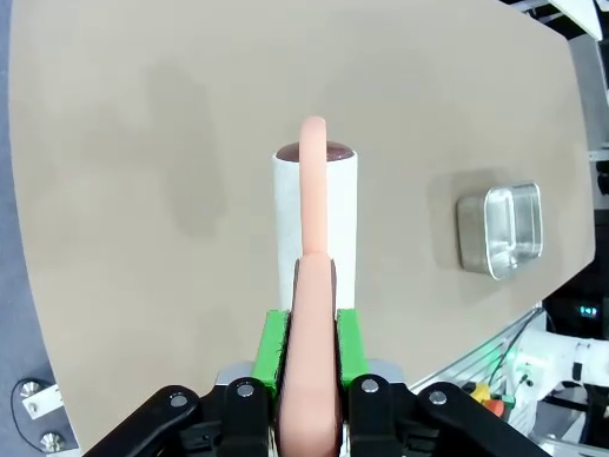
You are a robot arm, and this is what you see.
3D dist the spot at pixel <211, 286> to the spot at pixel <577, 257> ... 892 millimetres
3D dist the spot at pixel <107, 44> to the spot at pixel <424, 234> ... 428 millimetres
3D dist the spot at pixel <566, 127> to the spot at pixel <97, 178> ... 959 millimetres
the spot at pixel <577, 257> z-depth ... 879 millimetres
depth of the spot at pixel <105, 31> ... 317 millimetres
